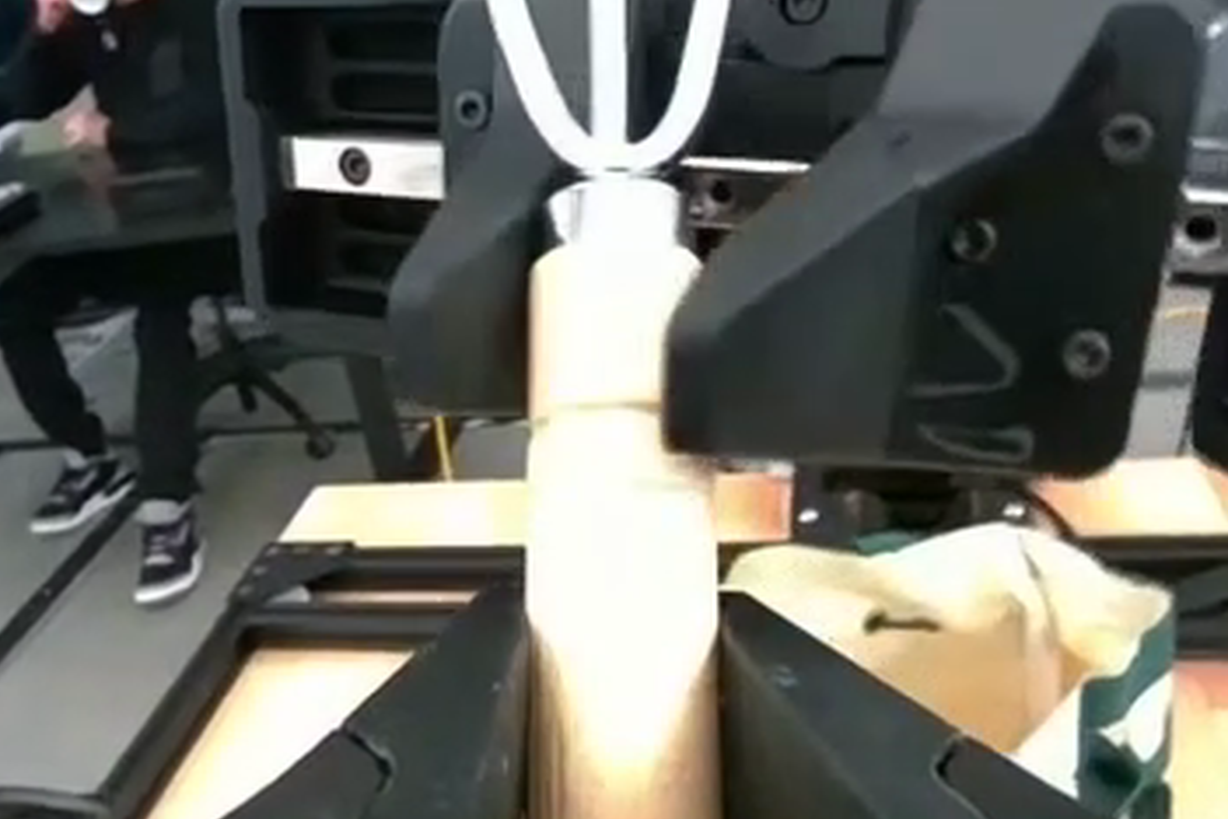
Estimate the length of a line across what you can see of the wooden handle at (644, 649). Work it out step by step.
Real size: about 1.5 cm
Opposite edges: (533, 649), (711, 649)
Size in the image = 711 - 533 = 178 px
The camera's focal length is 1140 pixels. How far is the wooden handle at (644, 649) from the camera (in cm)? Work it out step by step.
Distance = focal length * real size / size in the image = 1140 * 1.5 / 178 = 9.6 cm
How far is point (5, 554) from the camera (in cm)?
264.8
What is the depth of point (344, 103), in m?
0.183
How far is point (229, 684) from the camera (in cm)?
62.5
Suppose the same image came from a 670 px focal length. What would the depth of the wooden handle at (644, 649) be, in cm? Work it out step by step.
Distance = focal length * real size / size in the image = 670 * 1.5 / 178 = 5.6 cm
